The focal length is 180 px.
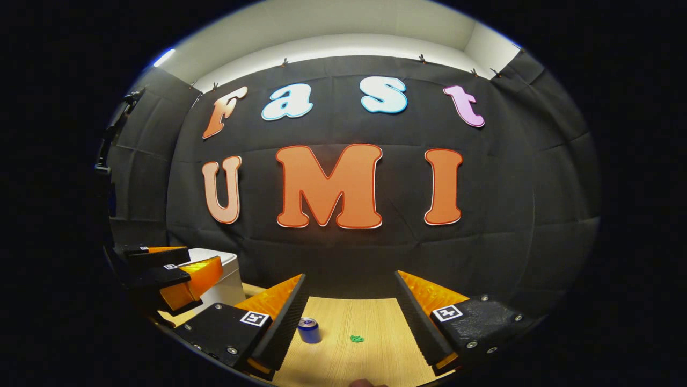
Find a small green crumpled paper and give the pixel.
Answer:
[356, 338]

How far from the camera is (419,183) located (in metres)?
0.562

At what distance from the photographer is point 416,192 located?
0.564 meters

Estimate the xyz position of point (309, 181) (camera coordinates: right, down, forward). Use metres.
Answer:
(-0.119, -0.062, 0.579)

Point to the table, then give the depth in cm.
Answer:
(375, 322), 48.2 cm

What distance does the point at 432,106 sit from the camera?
1.836 ft

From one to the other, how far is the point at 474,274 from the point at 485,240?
0.660 feet

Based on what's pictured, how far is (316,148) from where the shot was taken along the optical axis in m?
0.577

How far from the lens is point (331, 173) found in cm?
57.2

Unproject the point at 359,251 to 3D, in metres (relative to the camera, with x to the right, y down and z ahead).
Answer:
(0.052, 0.220, 0.591)

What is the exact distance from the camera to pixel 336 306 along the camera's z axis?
23.45 inches

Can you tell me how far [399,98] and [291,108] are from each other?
451 mm

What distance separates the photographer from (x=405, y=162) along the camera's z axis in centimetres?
56.1

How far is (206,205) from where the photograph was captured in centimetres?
58.5

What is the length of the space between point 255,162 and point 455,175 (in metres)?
0.773

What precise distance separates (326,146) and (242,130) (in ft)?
1.320

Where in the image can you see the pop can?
(308, 330)
